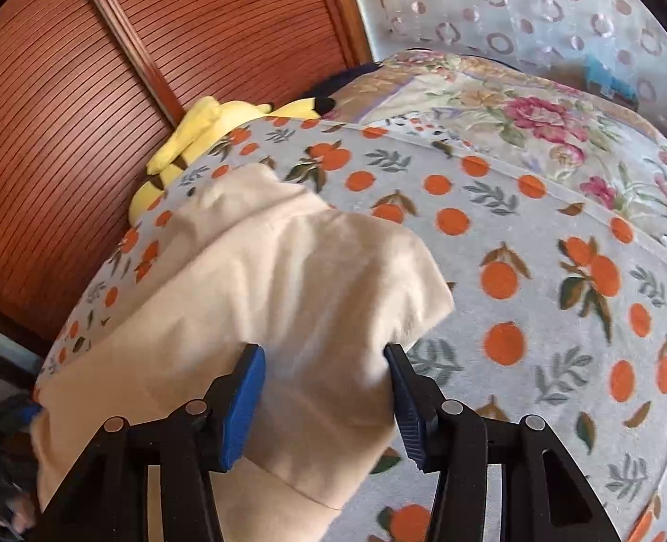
The floral quilt @ (x=537, y=111) sits deeper in the scene than the reddish wooden wall @ (x=88, y=120), by 152mm.
The point at (x=536, y=60) sits deeper in the scene than the point at (x=127, y=97), by 693mm.
The point at (x=436, y=82) sits deeper in the scene than the point at (x=157, y=49), by 229mm.
The point at (x=157, y=59) sits deeper in the scene than the point at (x=175, y=423), by 393mm.
Looking through the camera, the point at (x=450, y=441) is about 65mm away.
